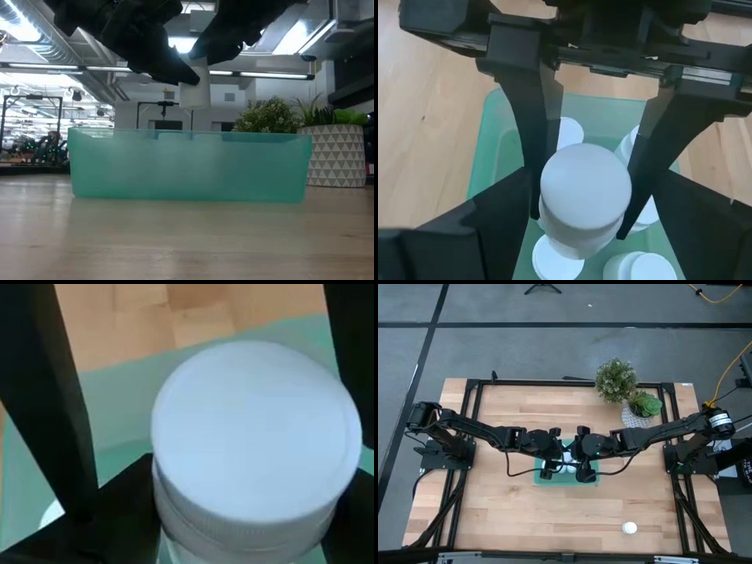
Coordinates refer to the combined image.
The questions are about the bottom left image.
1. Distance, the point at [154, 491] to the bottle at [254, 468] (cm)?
Approximately 2.5 cm.
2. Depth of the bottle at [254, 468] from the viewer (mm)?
Estimated at 74 mm.
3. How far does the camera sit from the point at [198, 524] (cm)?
Its depth is about 7.6 cm.
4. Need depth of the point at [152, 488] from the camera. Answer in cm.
Close to 9.0 cm.
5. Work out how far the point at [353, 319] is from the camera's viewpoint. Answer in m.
0.095 m from the camera.
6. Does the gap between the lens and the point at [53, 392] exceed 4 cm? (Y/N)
Y
